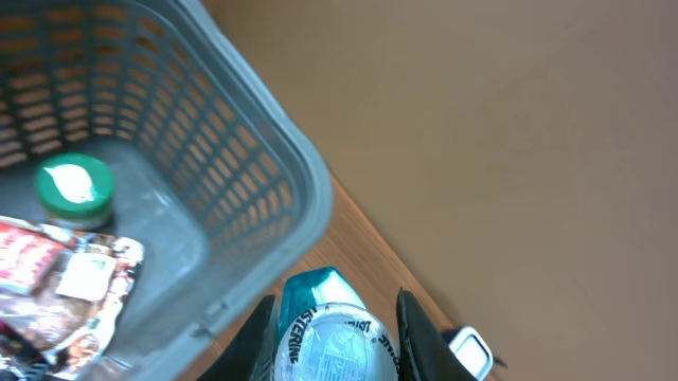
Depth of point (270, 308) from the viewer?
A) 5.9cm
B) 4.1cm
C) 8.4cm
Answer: C
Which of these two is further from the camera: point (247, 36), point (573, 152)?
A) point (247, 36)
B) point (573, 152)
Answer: A
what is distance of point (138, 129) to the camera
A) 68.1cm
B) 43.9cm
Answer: B
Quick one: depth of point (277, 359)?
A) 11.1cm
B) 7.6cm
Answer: B
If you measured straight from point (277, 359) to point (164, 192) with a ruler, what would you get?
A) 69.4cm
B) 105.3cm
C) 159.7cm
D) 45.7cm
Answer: D
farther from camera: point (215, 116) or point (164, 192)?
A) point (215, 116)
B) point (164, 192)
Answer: B
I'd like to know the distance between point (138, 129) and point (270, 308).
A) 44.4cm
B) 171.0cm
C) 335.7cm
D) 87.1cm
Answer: A
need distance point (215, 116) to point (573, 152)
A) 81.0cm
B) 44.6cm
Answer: B
